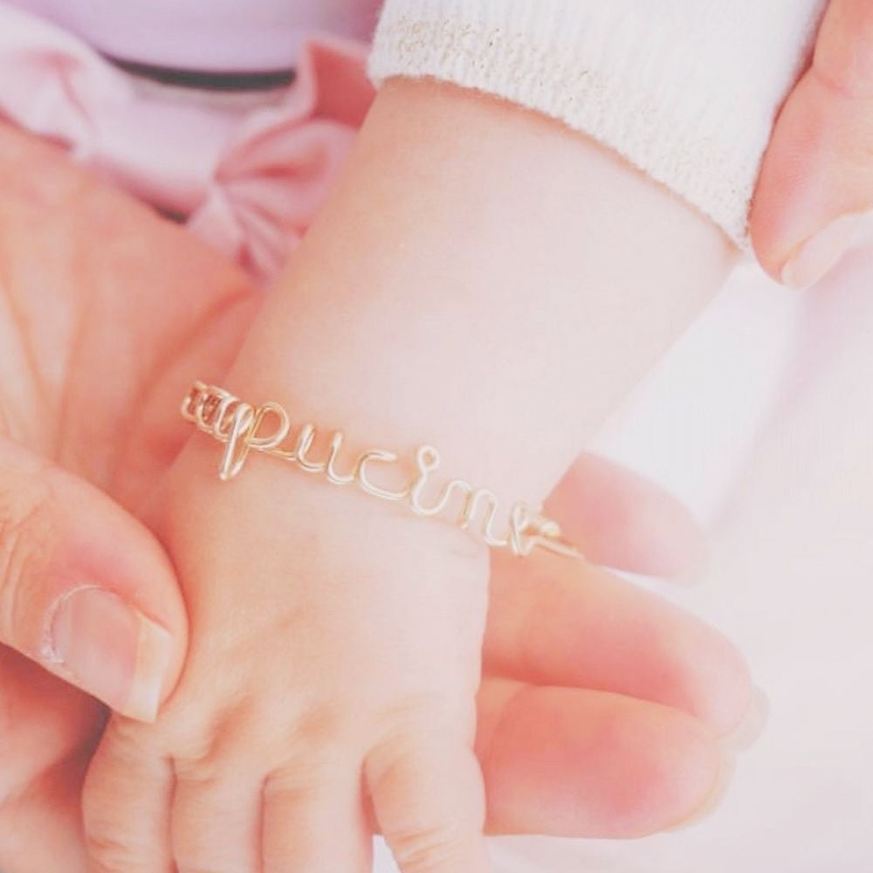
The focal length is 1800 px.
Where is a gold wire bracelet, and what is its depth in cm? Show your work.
Location: (426, 461)
Edges: (182, 405), (580, 552)
Span in pixels = sqrt((580 - 182)^2 + (552 - 405)^2) = 424 px
Physical span ≈ 4.6 cm
Distance from the camera = focal length * physical span / span in pixels = 1800 * 4.6 / 424 = 19.5 cm
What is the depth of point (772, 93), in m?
0.197
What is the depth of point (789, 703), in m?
0.239
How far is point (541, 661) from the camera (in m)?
0.216
